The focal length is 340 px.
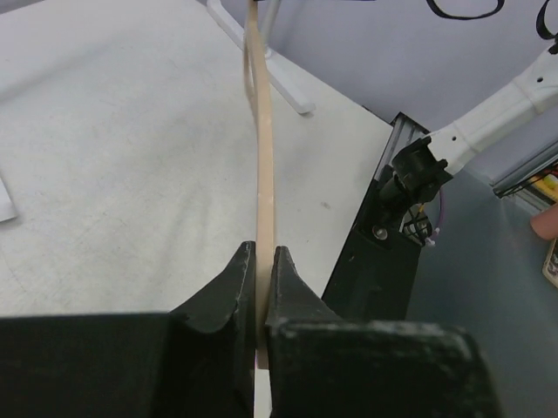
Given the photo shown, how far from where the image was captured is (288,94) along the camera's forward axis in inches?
27.81

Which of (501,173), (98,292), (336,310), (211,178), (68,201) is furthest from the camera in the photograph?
(501,173)

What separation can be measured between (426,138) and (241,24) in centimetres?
56.0

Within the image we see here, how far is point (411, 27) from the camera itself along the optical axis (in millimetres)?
704

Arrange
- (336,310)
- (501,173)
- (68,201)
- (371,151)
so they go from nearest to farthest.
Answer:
(68,201)
(336,310)
(371,151)
(501,173)

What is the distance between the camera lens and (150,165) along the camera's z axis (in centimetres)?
52.0

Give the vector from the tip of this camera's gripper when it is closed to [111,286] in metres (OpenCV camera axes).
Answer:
(-0.196, 0.071, 0.263)

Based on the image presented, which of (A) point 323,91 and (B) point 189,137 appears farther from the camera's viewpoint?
(A) point 323,91

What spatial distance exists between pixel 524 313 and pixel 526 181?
0.306 meters

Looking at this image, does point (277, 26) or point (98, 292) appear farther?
point (277, 26)

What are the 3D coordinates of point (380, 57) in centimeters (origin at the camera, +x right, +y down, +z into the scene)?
(23.4, -35.1, 77.0)

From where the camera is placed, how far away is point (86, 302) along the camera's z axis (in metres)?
0.393

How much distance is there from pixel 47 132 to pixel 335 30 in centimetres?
61.9

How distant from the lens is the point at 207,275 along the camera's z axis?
1.511 ft

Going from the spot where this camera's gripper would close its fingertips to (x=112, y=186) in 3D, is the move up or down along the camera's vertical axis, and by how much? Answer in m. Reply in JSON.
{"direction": "up", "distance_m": 0.054}

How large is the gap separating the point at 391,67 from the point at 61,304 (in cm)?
77.2

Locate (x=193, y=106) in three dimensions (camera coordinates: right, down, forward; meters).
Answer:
(-0.151, -0.191, 0.615)

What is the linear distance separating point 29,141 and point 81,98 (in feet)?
0.367

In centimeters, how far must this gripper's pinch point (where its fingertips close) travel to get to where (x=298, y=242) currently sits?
39.4

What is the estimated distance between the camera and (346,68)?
818mm

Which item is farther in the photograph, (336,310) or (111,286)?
(336,310)

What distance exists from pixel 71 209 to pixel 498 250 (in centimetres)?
77.9

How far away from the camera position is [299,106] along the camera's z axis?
0.695 metres

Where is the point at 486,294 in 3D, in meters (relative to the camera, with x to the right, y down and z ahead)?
(0.389, 0.152, 0.629)

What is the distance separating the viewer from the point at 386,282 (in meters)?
0.555

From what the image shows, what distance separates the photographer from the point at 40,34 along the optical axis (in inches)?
22.81

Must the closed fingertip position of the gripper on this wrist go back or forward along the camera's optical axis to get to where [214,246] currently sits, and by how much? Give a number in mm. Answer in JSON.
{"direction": "forward", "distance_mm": 338}
